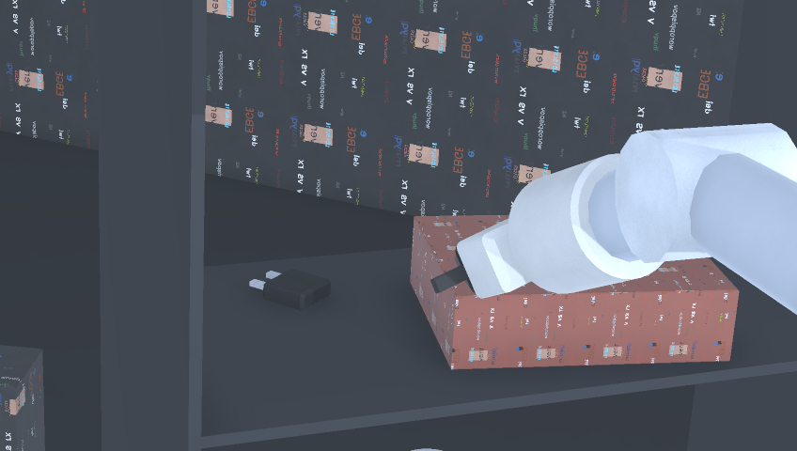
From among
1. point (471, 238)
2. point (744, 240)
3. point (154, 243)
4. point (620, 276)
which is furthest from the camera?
point (154, 243)

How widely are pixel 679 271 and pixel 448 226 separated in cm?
18.4

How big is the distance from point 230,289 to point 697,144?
599 mm

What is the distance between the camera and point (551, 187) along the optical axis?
0.925 m

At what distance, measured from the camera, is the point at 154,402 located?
1.202 metres

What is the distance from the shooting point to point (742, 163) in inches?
31.57

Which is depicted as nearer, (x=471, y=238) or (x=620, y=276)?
(x=620, y=276)

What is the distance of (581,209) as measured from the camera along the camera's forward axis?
2.940 ft

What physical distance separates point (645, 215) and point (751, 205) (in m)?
0.086

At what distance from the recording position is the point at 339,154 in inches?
166.36

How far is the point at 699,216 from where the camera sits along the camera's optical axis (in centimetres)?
79.8

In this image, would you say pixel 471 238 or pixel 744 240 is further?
pixel 471 238

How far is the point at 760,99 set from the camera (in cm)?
147.1

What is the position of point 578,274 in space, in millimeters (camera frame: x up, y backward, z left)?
(-26, -918, -97)

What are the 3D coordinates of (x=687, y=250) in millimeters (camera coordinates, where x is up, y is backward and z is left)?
(-12, -824, -139)

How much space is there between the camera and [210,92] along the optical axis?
4325mm

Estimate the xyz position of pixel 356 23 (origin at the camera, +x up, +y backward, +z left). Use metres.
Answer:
(0.485, -4.094, 0.100)

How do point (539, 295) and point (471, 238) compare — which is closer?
point (471, 238)

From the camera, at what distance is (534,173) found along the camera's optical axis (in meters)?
4.024

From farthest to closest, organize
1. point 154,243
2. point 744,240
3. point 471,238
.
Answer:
point 154,243 > point 471,238 > point 744,240

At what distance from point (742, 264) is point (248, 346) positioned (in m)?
0.561

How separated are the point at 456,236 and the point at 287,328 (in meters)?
0.150

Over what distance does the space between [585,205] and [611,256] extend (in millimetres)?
31
